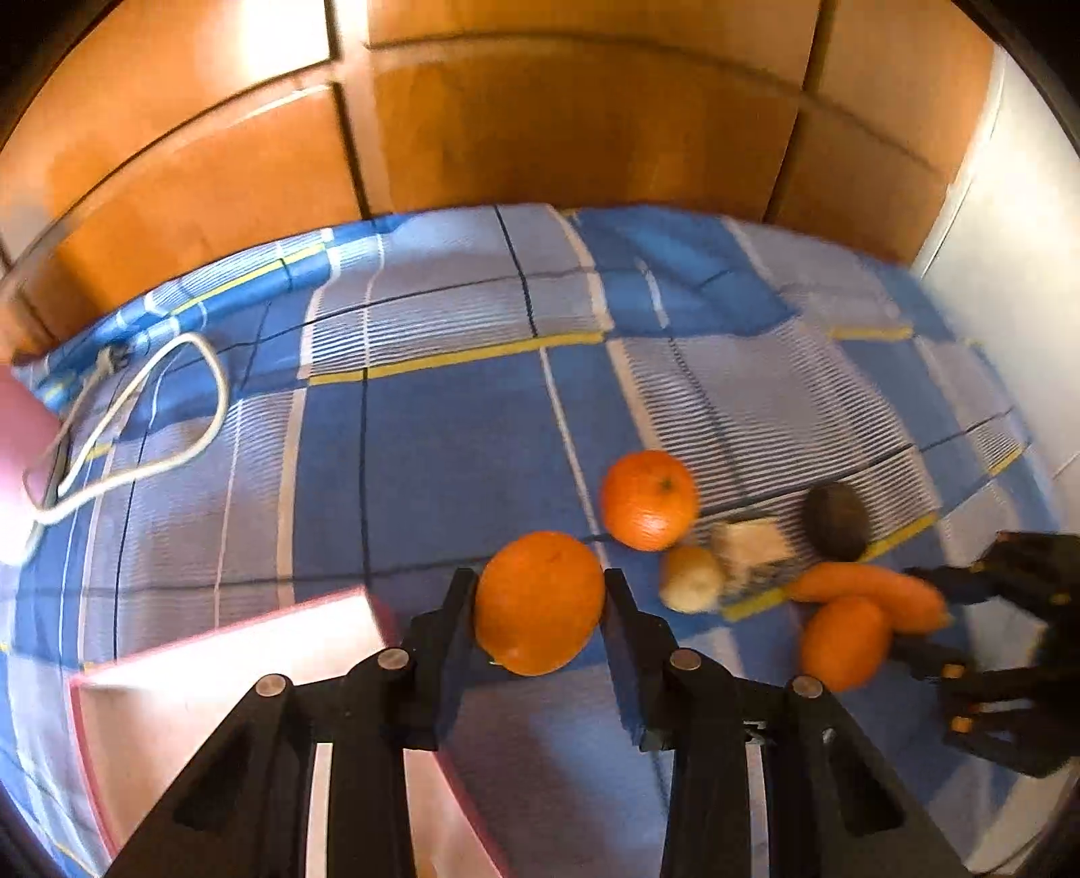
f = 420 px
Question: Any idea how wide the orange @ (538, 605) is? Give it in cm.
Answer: 3.5

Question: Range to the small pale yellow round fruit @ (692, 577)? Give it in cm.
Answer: 14.0

